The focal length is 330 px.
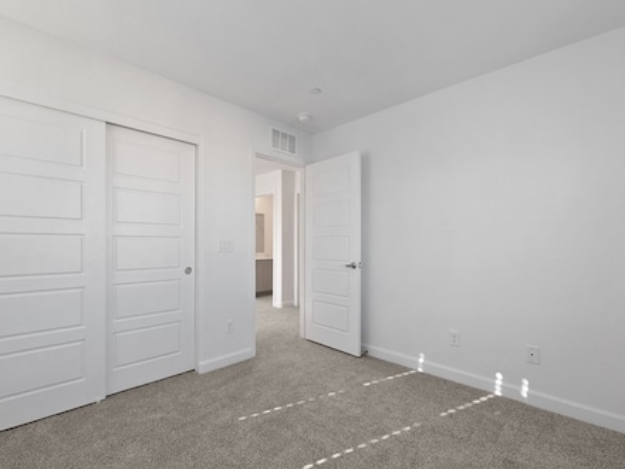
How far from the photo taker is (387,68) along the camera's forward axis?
276cm

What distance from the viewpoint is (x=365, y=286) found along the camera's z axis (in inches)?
146

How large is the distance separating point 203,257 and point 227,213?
0.50 m

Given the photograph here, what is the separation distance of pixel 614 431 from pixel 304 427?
1.98m

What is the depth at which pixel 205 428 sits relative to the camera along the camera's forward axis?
204 cm

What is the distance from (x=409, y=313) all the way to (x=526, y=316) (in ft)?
3.21

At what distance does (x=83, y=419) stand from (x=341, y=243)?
2.73m

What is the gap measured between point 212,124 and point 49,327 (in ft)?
6.93

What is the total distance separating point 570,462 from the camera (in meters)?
1.87

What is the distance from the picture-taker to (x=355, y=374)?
3040 mm

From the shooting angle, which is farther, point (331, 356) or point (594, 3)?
point (331, 356)

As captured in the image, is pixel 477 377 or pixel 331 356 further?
pixel 331 356

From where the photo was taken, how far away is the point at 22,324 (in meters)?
2.02

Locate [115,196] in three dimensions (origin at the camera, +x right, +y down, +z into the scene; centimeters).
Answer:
(-157, -29, 255)

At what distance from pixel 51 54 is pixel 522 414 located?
4.07 meters

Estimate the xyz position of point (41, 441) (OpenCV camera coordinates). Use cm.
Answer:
(-162, 124, 183)

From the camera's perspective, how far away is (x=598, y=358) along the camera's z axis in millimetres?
2316

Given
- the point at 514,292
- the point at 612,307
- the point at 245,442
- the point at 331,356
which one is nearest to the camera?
the point at 245,442

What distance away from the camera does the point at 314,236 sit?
4.05m

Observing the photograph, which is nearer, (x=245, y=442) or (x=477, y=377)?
(x=245, y=442)

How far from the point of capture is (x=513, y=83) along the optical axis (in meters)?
2.75

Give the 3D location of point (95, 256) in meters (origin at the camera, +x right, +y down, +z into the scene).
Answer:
(-1.62, 0.17, 2.36)

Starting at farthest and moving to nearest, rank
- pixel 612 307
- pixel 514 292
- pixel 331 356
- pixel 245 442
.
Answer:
1. pixel 331 356
2. pixel 514 292
3. pixel 612 307
4. pixel 245 442
